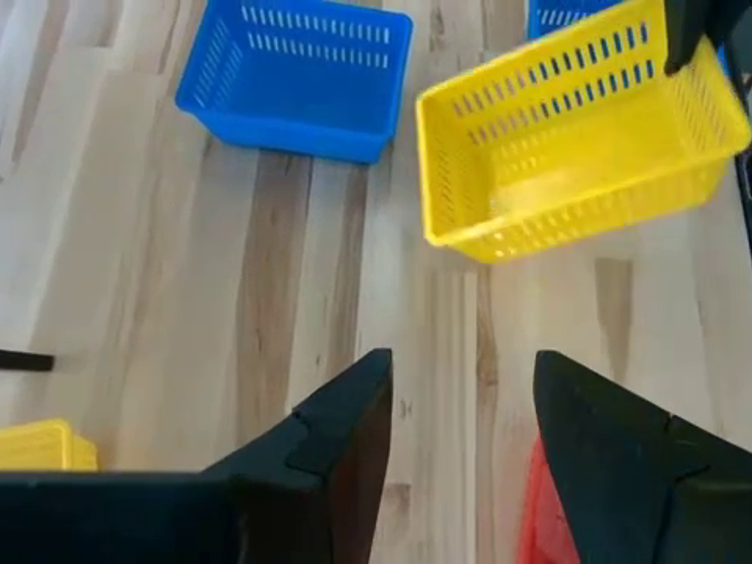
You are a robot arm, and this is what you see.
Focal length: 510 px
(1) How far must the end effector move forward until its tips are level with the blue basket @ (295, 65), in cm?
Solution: 37.8
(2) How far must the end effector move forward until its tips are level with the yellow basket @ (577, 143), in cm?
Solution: 26.6
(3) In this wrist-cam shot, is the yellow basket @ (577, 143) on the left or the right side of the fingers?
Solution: right
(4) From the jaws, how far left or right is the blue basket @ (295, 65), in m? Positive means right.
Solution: -0.125
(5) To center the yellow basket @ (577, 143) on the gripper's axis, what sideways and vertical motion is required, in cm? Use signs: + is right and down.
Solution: 9.3, -2.9
